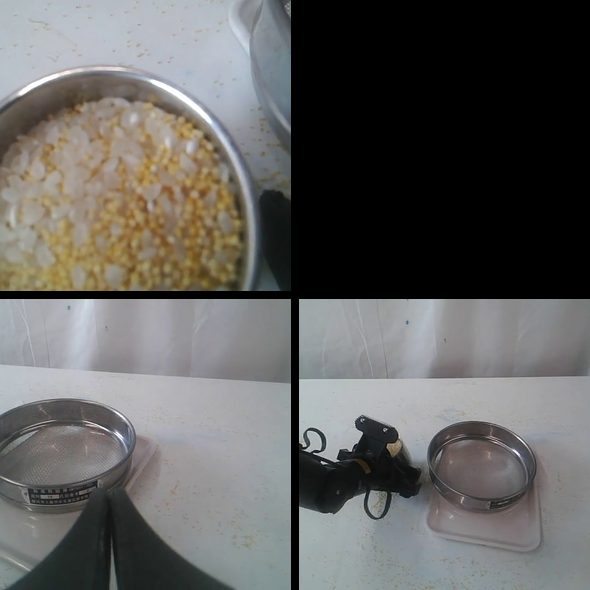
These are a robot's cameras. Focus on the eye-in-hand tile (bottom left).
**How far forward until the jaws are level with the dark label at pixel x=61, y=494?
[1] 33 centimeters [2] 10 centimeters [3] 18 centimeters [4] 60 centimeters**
3

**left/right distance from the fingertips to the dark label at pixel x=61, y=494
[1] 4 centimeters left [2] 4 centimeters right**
1

